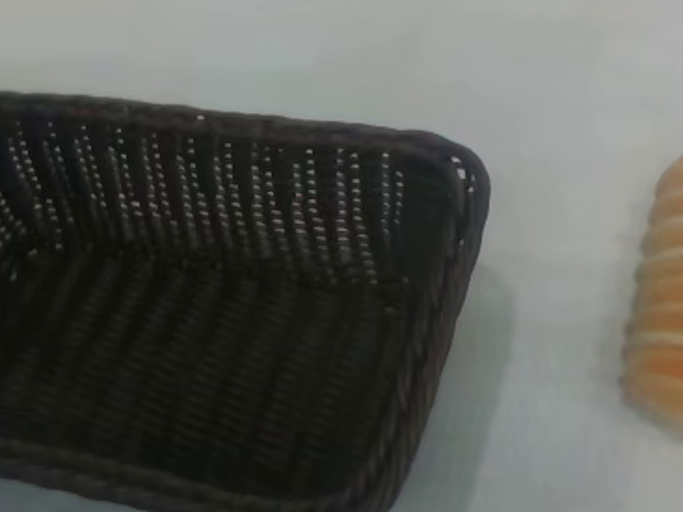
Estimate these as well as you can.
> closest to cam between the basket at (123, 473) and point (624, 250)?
the basket at (123, 473)
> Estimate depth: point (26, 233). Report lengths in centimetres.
62.3 cm from the camera.
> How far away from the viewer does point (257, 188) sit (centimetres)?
It's 54.0 cm away.
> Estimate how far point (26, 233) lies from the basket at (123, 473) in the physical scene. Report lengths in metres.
My estimate is 0.234 m.
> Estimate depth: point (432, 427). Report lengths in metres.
Looks like 0.524 m.
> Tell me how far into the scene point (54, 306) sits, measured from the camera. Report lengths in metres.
The depth is 0.600 m.
